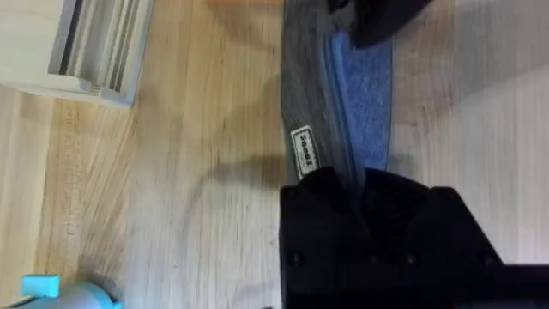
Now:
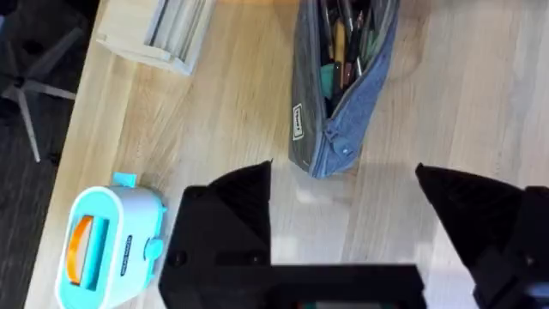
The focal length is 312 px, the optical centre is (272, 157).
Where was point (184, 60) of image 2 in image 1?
[118, 88]
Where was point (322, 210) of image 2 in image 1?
hidden
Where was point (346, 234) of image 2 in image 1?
hidden
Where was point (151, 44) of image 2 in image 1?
[62, 71]
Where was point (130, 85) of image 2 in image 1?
[48, 131]
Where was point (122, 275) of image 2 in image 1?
out of view
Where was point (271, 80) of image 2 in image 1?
[246, 99]
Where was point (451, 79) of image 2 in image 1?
[498, 67]
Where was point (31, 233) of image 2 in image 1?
out of view
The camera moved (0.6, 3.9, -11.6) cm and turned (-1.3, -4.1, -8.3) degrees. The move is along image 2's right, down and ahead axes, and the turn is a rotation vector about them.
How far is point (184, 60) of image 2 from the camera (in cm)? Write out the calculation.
In image 1: (118, 88)
Lens distortion: small
Without the rotation = (118, 88) rotated by (1.3, 4.1, 8.3) degrees = (156, 63)
Shift in x = 156 - 184 = -28 px
Pixels from centre = 156 - 272 = -116 px
Depth = (focal length * move right - pixels from centre * move ahead) / shift = (312 * 0.6 - (-116) * (-11.6)) / (-28) = (187.2 - 1345.6) / (-28) = -1158.4 / (-28) = 41.4 cm
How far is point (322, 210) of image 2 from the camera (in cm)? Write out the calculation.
In image 1: hidden, so can't triangulate
Depth ≈ 36.6 cm
